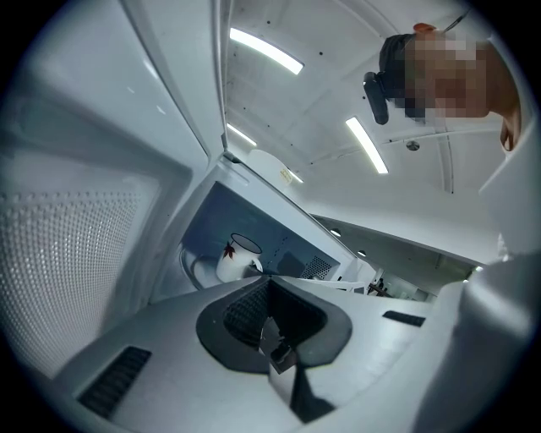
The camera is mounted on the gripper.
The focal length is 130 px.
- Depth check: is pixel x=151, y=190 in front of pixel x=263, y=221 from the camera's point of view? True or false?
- true
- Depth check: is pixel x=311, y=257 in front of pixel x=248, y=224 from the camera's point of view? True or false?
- true
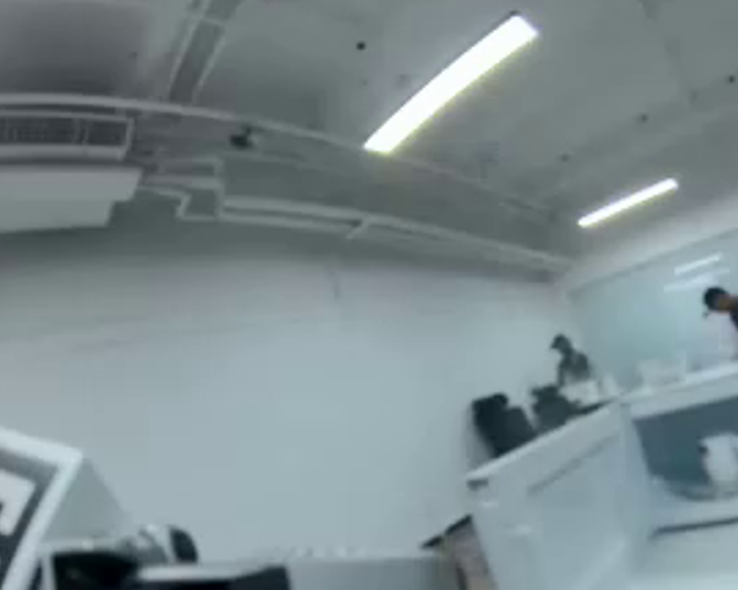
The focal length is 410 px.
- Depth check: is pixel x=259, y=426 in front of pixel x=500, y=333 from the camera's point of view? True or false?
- true
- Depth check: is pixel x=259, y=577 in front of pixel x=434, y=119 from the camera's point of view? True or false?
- true
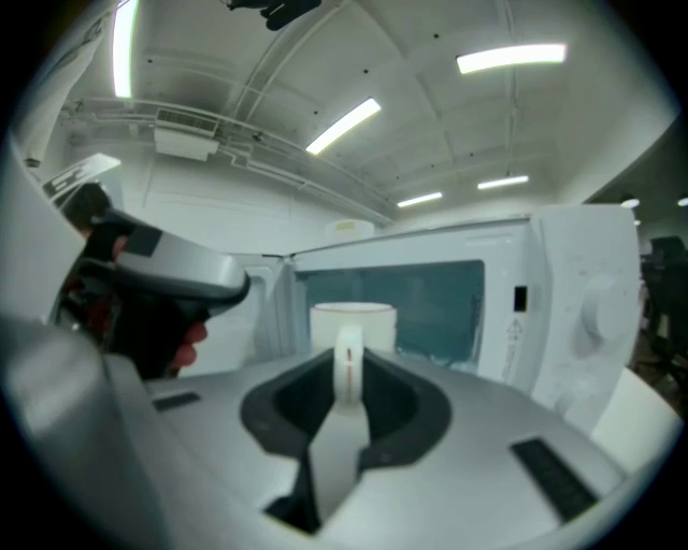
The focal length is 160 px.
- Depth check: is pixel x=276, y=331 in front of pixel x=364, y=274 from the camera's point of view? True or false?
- true
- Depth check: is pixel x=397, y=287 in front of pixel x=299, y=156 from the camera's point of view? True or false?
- true
